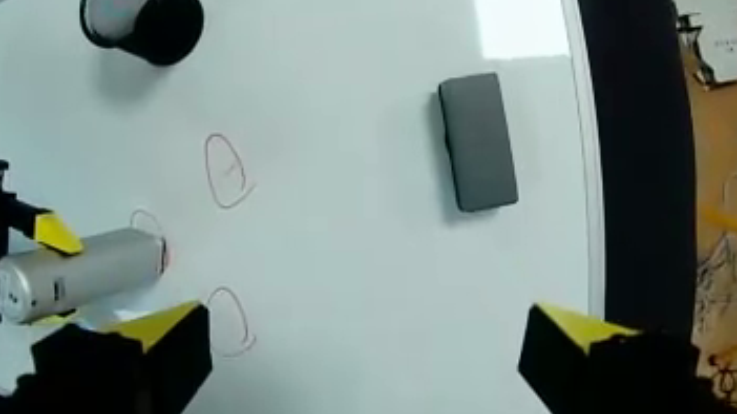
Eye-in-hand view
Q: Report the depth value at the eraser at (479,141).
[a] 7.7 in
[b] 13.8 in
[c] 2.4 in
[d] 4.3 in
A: [b]
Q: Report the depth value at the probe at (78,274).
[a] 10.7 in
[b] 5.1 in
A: [a]
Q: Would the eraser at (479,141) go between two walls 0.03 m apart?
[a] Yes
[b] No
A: [b]
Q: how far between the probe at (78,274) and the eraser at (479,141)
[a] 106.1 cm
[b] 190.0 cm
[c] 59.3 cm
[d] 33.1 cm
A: [d]
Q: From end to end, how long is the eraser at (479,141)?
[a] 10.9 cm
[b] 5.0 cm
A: [a]
